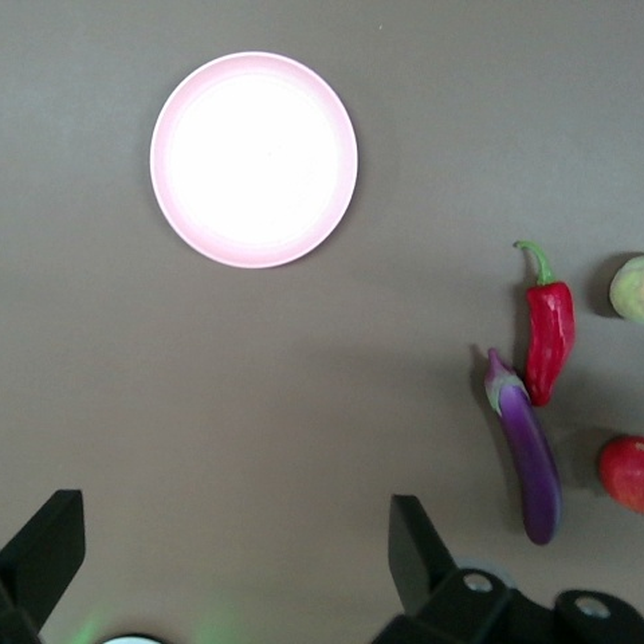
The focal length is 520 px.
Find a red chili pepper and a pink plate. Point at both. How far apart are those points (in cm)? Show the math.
Red chili pepper: pixel (550, 298), depth ≈ 51.4 cm
Pink plate: pixel (255, 150), depth ≈ 50.7 cm
Difference across the image ≈ 32.6 cm
Depth difference = 51.4 − 50.7 = 0.7 cm
Straight-line distance = √(difference across the image² + depth difference²) = √(32.6² + 0.7²) = 32.6 cm
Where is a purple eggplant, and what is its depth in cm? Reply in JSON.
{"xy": [505, 389], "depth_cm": 53.9}
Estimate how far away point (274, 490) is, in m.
0.613
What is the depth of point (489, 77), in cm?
49.4
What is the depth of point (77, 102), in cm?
50.9
